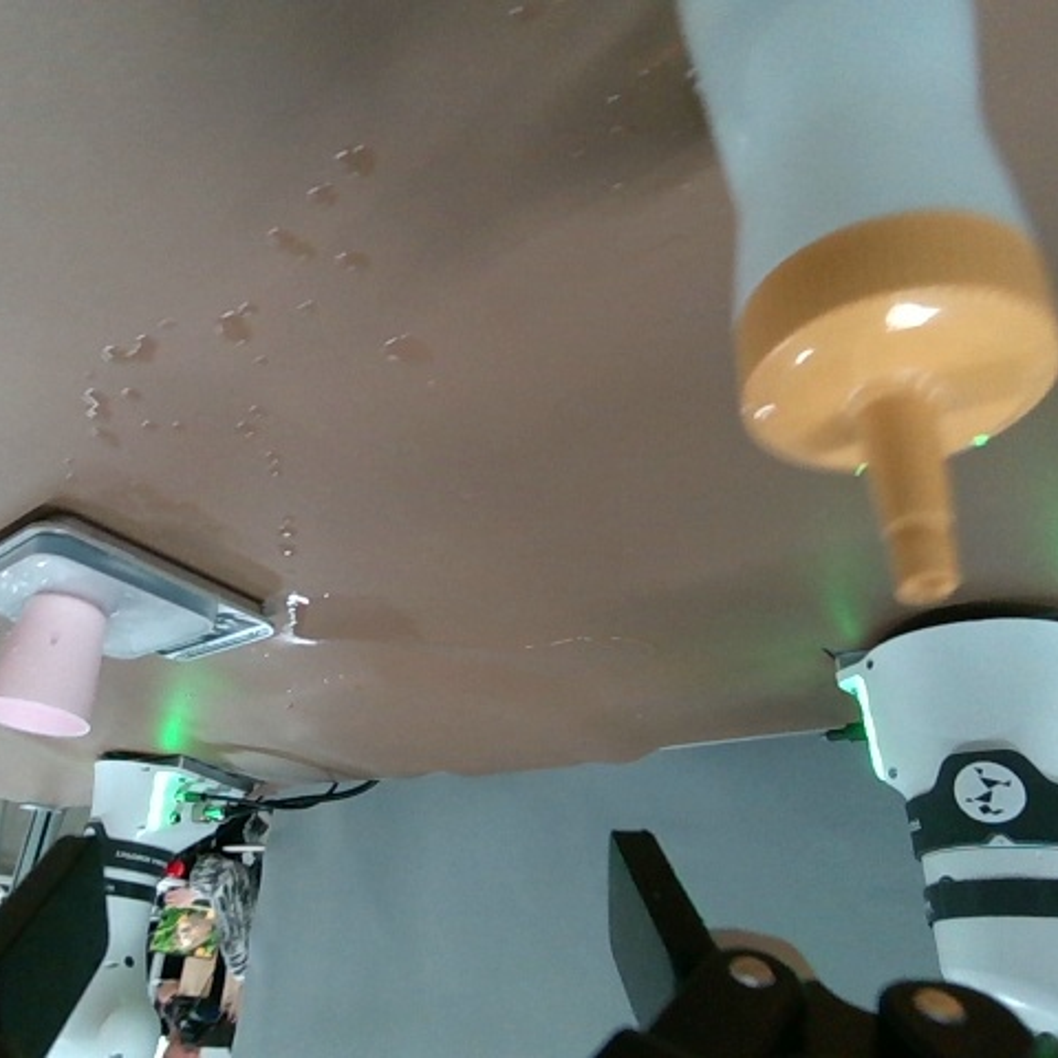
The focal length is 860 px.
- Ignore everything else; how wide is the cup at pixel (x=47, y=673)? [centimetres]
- roughly 6.2 cm
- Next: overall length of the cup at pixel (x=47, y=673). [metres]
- roughly 0.100 m
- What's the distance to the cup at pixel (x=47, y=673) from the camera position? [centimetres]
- roughly 56.1 cm
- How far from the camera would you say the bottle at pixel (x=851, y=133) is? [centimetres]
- roughly 18.4 cm
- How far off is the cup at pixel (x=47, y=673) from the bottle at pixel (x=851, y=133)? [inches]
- roughly 21.1 in
